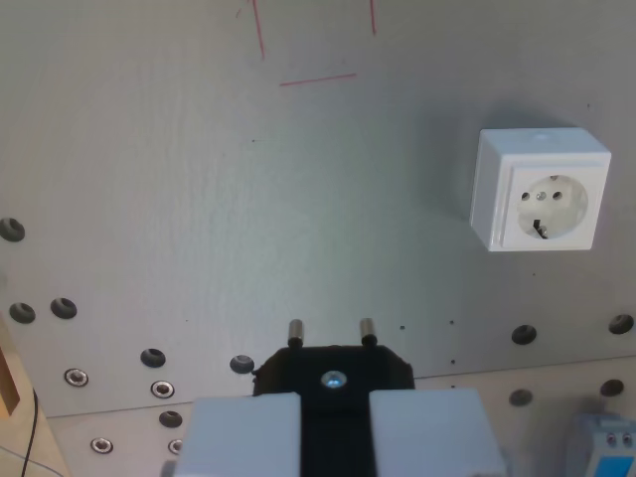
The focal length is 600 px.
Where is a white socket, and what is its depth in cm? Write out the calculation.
Position in the image: (540, 178)
Edges: (540, 129), (540, 249)
Apparent span = 249 - 129 = 120 px
Actual span ≈ 7.3 cm
Distance = focal length · actual span / apparent span = 600 · 7.3 / 120 = 36.5 cm
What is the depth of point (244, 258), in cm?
41.3
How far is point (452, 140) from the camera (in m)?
0.377
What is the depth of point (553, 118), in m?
0.372
